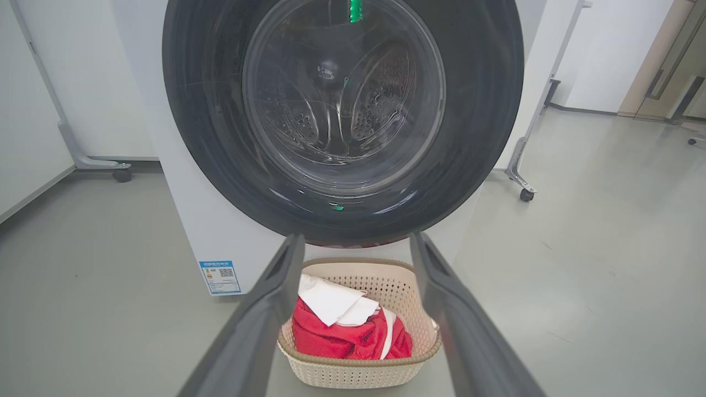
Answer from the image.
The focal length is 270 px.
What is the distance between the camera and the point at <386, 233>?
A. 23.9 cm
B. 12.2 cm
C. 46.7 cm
C
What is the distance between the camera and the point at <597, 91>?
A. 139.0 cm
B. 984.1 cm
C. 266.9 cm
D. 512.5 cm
C
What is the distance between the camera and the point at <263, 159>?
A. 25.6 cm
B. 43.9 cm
B
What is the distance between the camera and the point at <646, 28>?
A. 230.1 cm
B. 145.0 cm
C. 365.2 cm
A
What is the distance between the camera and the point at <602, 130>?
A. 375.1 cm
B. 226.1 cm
B
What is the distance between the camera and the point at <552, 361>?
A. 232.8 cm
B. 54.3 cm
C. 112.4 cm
B
